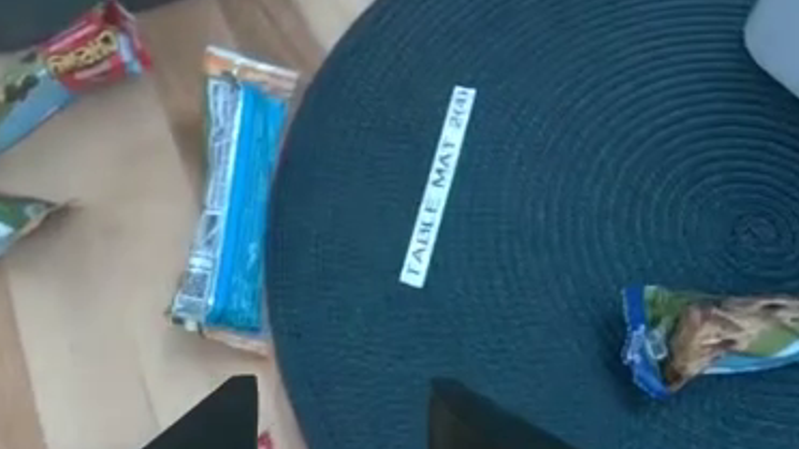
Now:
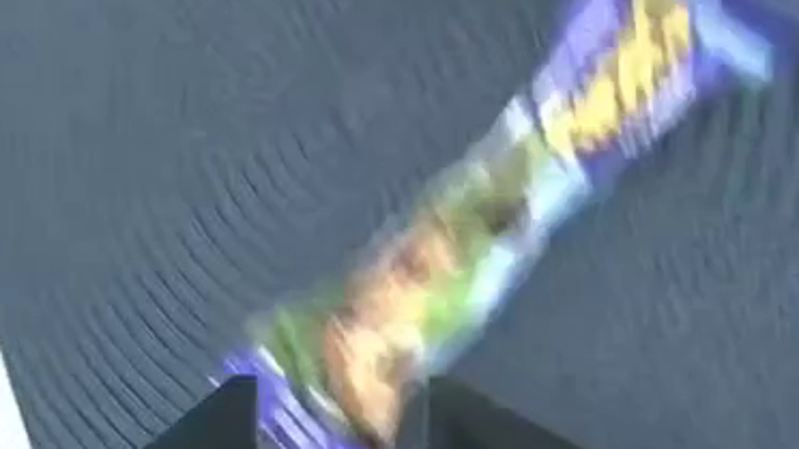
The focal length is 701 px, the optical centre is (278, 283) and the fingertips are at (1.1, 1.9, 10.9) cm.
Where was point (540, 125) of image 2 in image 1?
out of view
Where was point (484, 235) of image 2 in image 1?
out of view
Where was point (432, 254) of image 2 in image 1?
[786, 317]
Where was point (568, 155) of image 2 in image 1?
out of view
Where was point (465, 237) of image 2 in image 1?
out of view
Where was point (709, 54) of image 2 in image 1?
out of view
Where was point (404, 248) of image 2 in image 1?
[777, 304]
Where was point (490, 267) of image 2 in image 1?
out of view
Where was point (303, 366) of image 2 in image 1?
[659, 318]
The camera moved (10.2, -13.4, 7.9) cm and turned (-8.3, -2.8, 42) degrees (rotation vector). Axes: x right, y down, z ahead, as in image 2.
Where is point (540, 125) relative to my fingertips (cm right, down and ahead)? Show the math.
Same point in image 1: out of view, so can't triangulate
Depth: about 12.8 cm
Right of the camera = (x - centre x) * depth / focal length = (540 - 278) * 12.8 / 701 = 4.8 cm
Down from the camera = (y - centre y) * depth / focal length = (125 - 283) * 12.8 / 701 = -2.9 cm
From the fingertips = (right, down, depth) - fingertips = (4.8, -2.9, 12.8) - (1.1, 1.9, 10.9) = (3.7, -4.8, 1.9) cm
Would the fingertips close on that exact spot? no
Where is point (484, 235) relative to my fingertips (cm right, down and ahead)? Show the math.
Same point in image 1: out of view, so can't triangulate
Depth: about 13.3 cm
Right of the camera = (x - centre x) * depth / focal length = (484 - 278) * 13.3 / 701 = 3.9 cm
Down from the camera = (y - centre y) * depth / focal length = (235 - 283) * 13.3 / 701 = -0.9 cm
From the fingertips = (right, down, depth) - fingertips = (3.9, -0.9, 13.3) - (1.1, 1.9, 10.9) = (2.8, -2.8, 2.4) cm
Would the fingertips close on that exact spot? no
